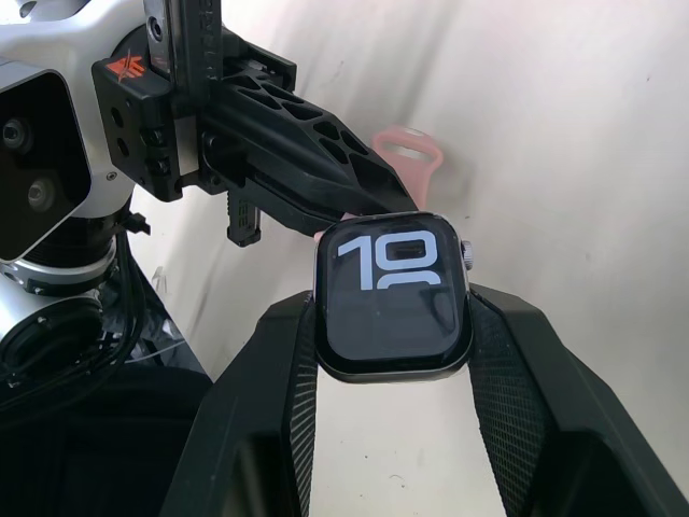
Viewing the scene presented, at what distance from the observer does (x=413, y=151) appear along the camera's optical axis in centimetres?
19.3

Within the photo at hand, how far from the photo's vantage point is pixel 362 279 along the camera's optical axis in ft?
0.31

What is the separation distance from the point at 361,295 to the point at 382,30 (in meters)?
0.20

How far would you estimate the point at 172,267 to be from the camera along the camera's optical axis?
0.39 m

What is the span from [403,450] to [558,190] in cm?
11.9

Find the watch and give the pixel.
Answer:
(394, 297)

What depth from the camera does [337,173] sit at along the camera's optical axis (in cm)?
10.6

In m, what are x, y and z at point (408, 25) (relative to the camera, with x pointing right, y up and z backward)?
(0.035, 0.124, -0.220)

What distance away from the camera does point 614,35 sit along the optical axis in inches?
5.68

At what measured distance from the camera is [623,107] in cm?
13.8

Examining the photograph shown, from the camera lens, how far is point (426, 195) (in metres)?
0.19

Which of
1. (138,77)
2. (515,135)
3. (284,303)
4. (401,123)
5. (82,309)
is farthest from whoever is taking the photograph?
(82,309)

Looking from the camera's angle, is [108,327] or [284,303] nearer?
[284,303]

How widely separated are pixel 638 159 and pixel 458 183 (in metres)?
0.07

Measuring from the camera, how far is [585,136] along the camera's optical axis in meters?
0.14

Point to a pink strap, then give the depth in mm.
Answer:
(409, 150), 195 mm

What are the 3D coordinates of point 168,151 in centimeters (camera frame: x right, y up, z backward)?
(-5.1, 3.2, -12.2)

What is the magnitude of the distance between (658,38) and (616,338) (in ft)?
0.32

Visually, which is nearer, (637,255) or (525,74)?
(637,255)
